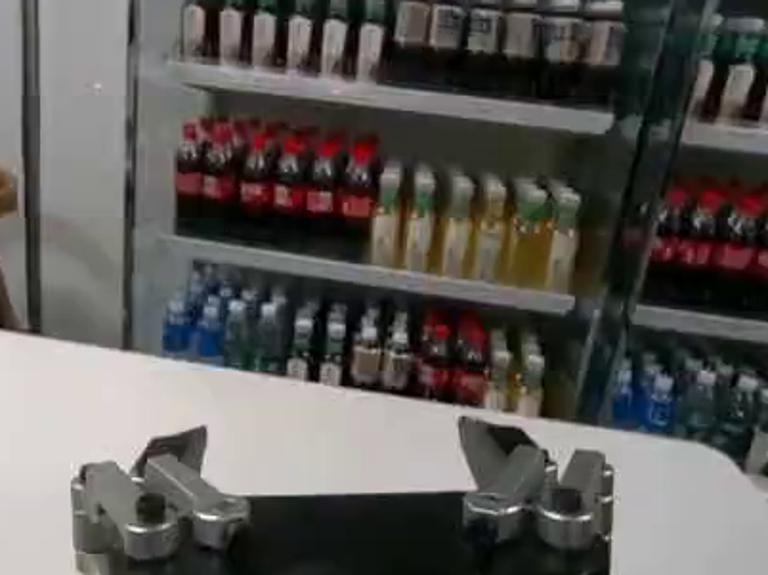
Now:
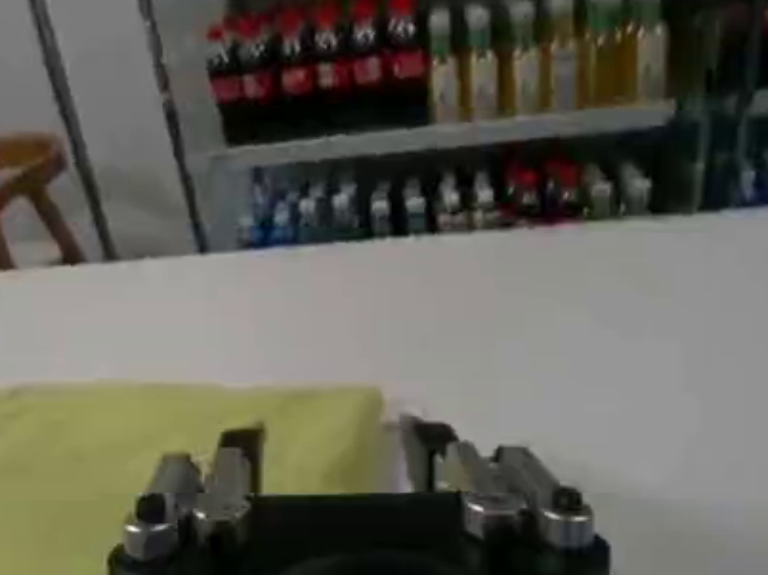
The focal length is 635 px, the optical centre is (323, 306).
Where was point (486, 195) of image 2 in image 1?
[401, 337]
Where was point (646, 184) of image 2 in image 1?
[541, 361]
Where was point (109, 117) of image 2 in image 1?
[71, 171]
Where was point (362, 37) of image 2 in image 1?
[320, 171]
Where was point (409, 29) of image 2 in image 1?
[363, 176]
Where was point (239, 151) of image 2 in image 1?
[185, 241]
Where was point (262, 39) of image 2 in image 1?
[232, 147]
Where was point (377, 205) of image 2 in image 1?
[302, 322]
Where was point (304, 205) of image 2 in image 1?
[234, 305]
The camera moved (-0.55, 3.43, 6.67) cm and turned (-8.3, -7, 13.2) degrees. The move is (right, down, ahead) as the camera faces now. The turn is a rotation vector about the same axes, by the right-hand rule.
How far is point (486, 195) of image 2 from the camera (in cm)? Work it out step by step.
Same point in image 1: (401, 337)
Lens distortion: small
With the camera's turn undone = (401, 337) rotated by (8.3, 7, -13.2) degrees = (476, 217)
Disparity in y = 217 - 195 = 22 px
Pixels from centre = 217 - 306 = -89 px
Depth = (focal length × move down - pixels from centre × move ahead) / disparity = (635 × 3.43 - (-89) × 6.67) / 22 = (2178.05 - (-593.63)) / 22 = 2771.68 / 22 = 126.0 cm
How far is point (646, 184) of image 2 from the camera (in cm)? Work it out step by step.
Same point in image 1: (541, 361)
Lens distortion: small
With the camera's turn undone = (541, 361) rotated by (8.3, 7, -13.2) degrees = (629, 207)
Disparity in y = 207 - 184 = 23 px
Pixels from centre = 207 - 306 = -99 px
Depth = (focal length × move down - pixels from centre × move ahead) / disparity = (635 × 3.43 - (-99) × 6.67) / 23 = (2178.05 - (-660.33)) / 23 = 2838.38 / 23 = 123.4 cm
